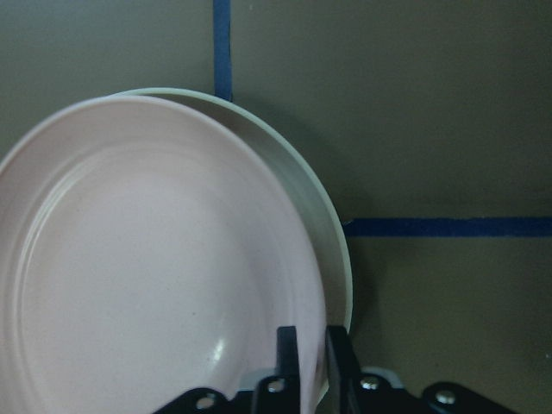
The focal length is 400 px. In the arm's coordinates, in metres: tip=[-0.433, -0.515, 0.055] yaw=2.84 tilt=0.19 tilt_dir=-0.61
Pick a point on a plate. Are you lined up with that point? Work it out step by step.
Plate: pixel (158, 258)
Going straight down, the gripper lands at: (310, 346)
Offset right in the image ~ -0.083 m
Offset up in the image ~ 0.030 m
Image right, in the arm's axes = (cos(yaw), sin(yaw)) = (cos(2.84), sin(2.84)) = (-0.955, 0.297)
Image up, in the arm's axes = (-sin(yaw), cos(yaw)) = (-0.297, -0.955)
Move = offset right * image right + offset up * image up = -0.083 * (-0.955, 0.297) + 0.030 * (-0.297, -0.955) = (0.070, -0.053) m
Target = tip + move = (-0.433, -0.515) + (0.070, -0.053) = (-0.363, -0.568) m
Length of the move = sqrt(0.070**2 + (-0.053)**2) = 0.088 m
Lined up (within 0.02 m)? 0.088 >= 0.02, so no
